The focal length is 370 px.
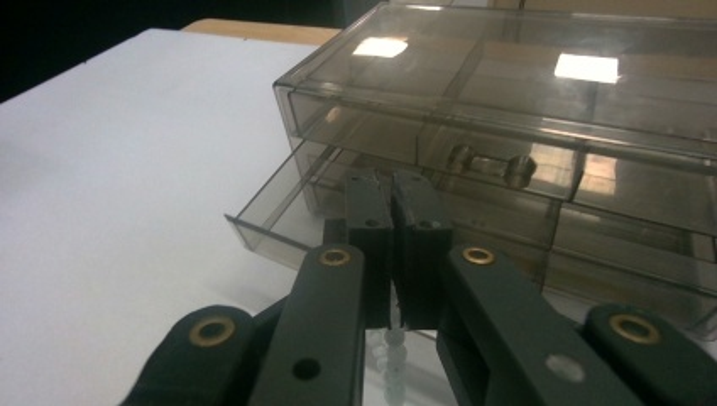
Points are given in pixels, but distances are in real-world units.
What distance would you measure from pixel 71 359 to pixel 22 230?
0.146m

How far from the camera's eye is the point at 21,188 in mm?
329

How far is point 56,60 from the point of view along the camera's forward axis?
913 mm

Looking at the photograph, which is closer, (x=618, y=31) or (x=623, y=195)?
(x=623, y=195)

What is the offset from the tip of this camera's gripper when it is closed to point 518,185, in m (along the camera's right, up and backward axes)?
(0.058, 0.014, -0.040)

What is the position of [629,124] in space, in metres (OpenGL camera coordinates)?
(0.111, 0.032, -0.148)

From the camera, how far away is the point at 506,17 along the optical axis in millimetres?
235

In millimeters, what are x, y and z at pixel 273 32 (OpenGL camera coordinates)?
(-130, 259, -560)

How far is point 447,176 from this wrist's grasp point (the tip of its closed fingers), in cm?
6.9

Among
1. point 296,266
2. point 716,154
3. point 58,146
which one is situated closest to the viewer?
point 716,154

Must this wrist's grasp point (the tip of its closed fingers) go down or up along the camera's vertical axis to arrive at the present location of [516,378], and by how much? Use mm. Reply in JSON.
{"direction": "down", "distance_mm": 17}

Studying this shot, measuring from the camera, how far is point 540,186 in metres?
0.158

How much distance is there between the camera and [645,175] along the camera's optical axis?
5.45 inches

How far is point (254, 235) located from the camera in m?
0.184

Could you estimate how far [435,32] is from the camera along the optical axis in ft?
0.751

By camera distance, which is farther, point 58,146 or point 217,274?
point 58,146

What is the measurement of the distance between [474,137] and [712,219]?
3.63 inches

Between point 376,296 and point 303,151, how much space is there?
15.1 cm

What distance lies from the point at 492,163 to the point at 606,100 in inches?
2.32

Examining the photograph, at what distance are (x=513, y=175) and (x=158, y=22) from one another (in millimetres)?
1279

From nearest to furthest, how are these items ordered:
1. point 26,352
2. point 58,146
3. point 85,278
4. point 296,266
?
point 296,266 → point 26,352 → point 85,278 → point 58,146

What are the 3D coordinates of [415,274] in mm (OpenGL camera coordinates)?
(13, -16, -81)

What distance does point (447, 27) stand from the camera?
0.233 meters

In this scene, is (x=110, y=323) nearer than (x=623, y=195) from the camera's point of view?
No

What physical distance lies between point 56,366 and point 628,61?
34.7cm

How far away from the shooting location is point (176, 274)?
0.798 ft

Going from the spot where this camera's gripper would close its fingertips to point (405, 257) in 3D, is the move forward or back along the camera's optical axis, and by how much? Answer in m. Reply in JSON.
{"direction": "back", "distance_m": 0.032}
